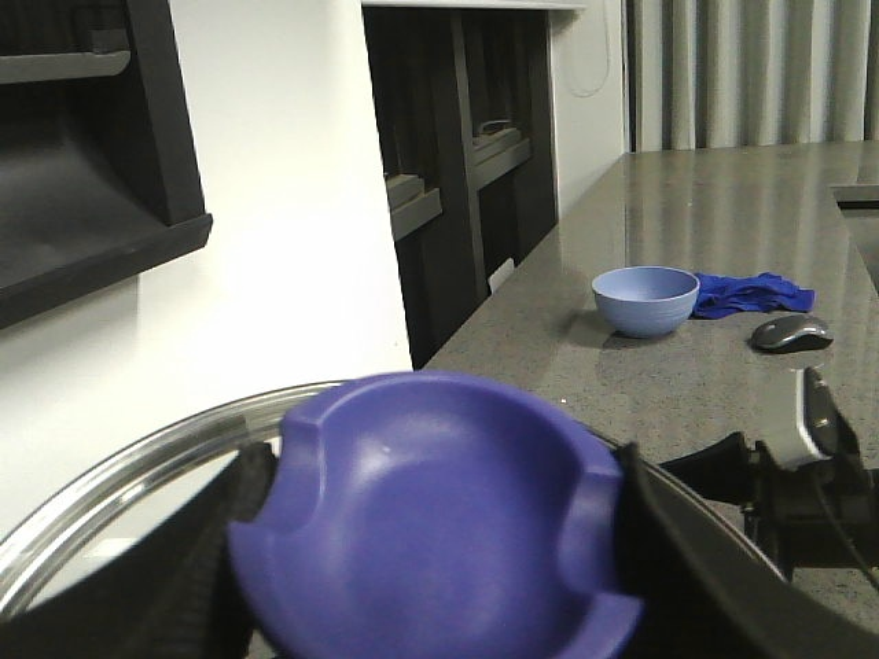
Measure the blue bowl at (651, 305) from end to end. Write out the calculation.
Real span ≈ 12.7 cm
Endpoints: (596, 302), (695, 302)
Span in the image = 695 − 596 = 99 px
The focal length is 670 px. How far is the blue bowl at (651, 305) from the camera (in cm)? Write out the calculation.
Distance from the camera = focal length × real span / span in the image = 670 × 12.7 / 99 = 85.9 cm
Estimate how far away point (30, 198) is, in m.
0.39
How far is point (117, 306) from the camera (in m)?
0.48
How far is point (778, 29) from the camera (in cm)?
202.4
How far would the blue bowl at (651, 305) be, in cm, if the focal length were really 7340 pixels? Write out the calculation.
Distance from the camera = focal length × real span / span in the image = 7340 × 12.7 / 99 = 941.6 cm
